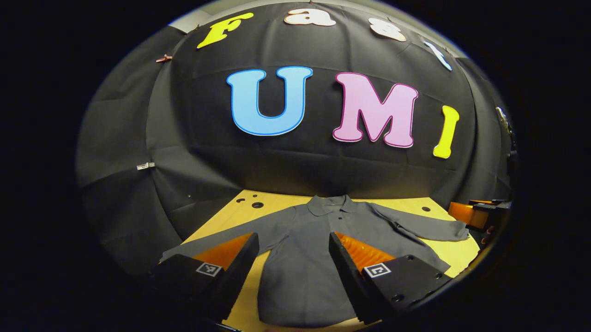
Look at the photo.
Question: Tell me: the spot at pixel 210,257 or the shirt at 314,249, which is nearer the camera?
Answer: the spot at pixel 210,257

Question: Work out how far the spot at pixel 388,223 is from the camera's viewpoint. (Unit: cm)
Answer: 42.6 cm

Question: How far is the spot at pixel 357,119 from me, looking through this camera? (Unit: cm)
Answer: 48.2 cm

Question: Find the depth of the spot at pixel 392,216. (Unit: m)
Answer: 0.445 m

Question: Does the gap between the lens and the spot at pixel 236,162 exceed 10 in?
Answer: yes

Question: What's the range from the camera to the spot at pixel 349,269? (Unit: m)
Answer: 0.080 m

